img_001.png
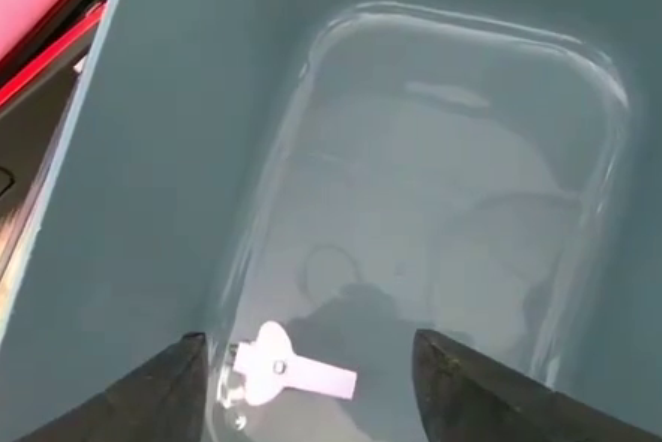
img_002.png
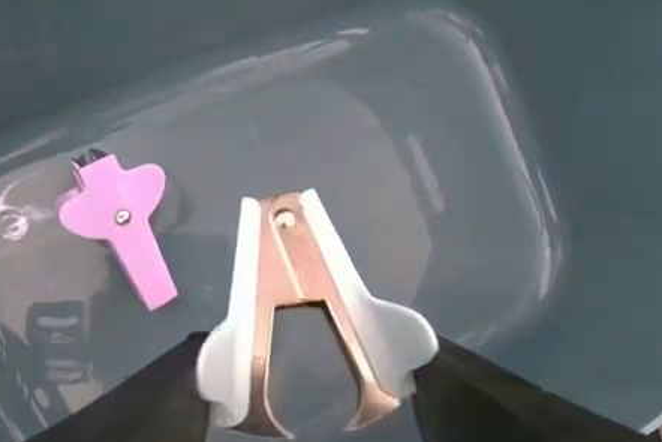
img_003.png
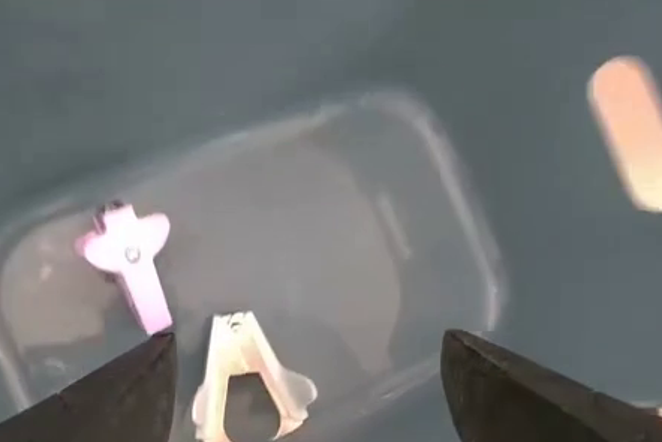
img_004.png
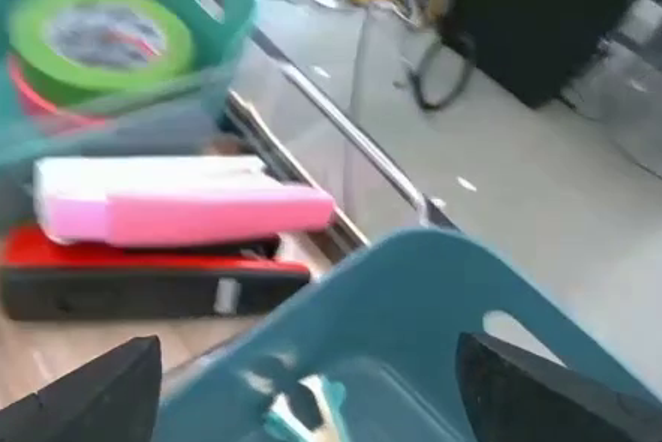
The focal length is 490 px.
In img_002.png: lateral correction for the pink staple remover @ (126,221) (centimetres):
5 left
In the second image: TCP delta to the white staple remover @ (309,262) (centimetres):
0 left, 2 up, 0 back
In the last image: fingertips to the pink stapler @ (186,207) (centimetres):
18
